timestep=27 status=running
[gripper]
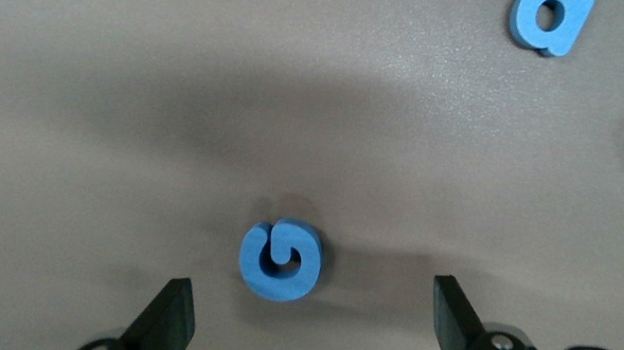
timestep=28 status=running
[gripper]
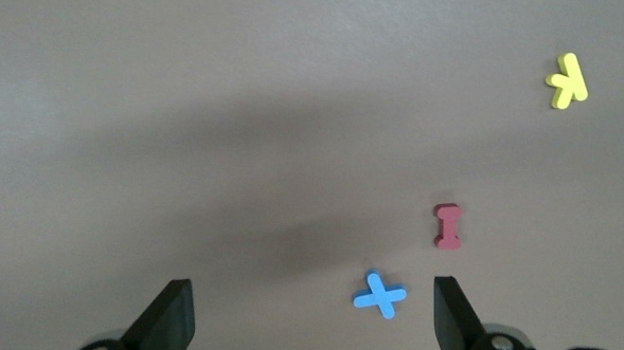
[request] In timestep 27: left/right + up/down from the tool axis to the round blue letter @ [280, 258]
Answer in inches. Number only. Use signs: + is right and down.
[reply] -0.5, -0.5
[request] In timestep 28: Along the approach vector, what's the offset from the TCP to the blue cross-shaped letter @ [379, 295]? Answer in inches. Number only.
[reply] 4.8
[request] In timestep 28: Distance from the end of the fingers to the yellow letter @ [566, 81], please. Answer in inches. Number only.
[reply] 8.4
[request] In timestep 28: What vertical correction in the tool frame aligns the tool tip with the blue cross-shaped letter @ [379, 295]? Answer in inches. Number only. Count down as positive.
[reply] 2.8
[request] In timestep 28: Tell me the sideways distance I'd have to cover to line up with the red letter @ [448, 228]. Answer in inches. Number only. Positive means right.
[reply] 3.4
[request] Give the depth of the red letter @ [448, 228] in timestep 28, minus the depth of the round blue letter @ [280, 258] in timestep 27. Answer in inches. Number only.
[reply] 5.1
